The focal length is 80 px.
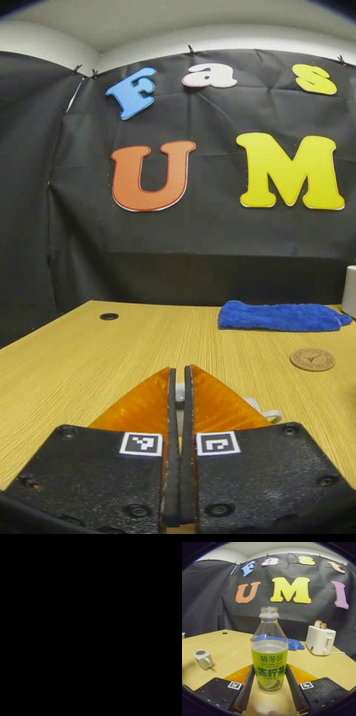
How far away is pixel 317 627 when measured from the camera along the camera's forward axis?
0.42 m

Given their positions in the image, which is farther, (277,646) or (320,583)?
(320,583)

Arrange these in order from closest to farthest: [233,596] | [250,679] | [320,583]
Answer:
1. [250,679]
2. [320,583]
3. [233,596]

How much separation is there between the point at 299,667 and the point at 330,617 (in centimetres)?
49.4

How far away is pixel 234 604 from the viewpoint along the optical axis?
2.715 feet

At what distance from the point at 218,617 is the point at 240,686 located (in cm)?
117.8

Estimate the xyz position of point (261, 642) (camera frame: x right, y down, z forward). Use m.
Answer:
(-0.010, 0.019, 0.098)

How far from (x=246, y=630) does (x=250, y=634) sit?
84 mm

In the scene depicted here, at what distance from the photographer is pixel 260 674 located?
0.324 feet

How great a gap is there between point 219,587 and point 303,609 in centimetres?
121.8

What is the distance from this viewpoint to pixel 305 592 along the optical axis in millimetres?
535

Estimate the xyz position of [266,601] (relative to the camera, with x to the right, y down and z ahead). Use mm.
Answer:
(-24, -283, 674)

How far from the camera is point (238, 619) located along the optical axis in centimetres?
79.4

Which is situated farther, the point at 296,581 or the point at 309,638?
the point at 296,581

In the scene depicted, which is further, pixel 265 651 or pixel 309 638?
pixel 309 638

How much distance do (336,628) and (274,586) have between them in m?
0.70

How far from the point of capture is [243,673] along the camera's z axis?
92mm

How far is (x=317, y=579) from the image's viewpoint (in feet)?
1.52

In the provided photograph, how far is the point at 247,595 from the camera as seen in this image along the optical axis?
754 mm

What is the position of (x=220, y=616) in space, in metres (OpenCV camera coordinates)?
(-0.696, -0.209, 0.941)

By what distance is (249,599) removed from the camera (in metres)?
0.74

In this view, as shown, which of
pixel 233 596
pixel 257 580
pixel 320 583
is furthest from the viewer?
pixel 233 596
